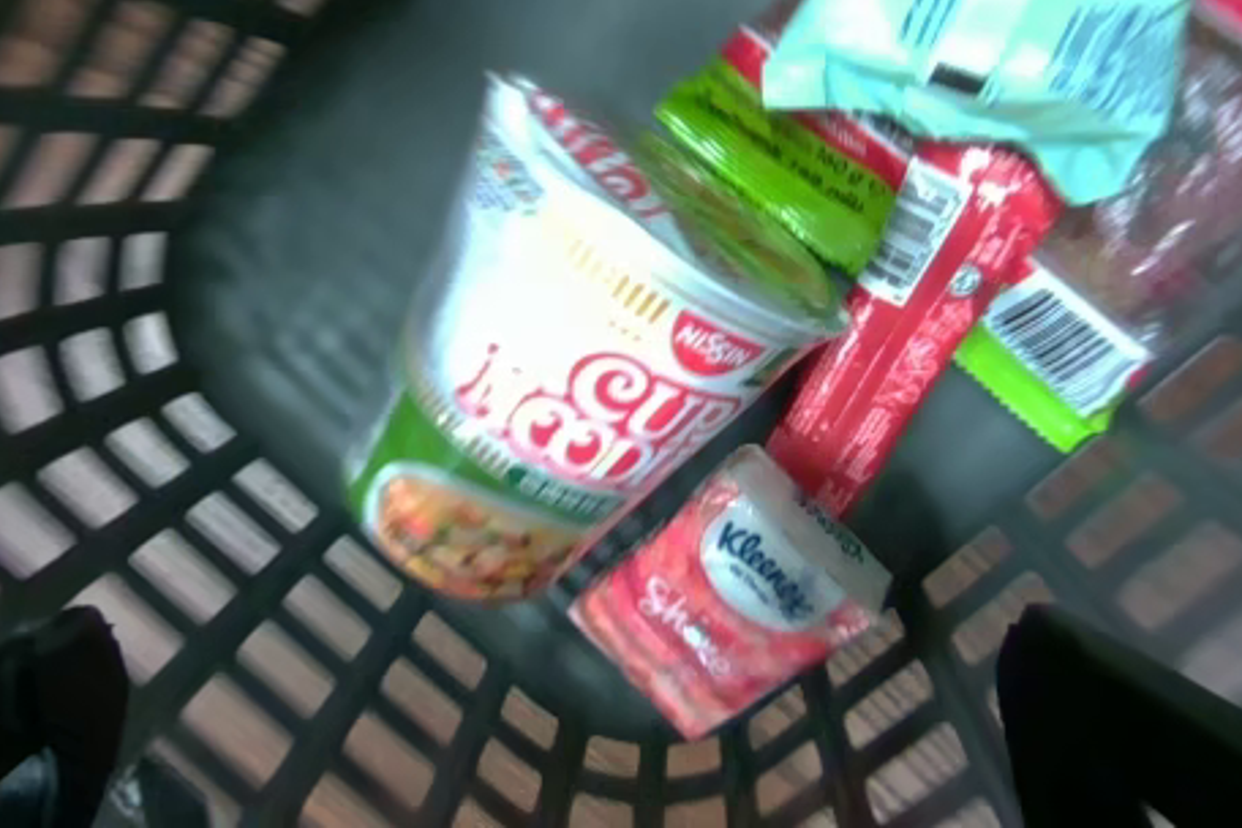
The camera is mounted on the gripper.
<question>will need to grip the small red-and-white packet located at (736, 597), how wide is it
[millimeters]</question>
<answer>50</answer>
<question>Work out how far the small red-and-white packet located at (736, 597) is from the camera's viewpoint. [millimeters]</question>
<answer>227</answer>
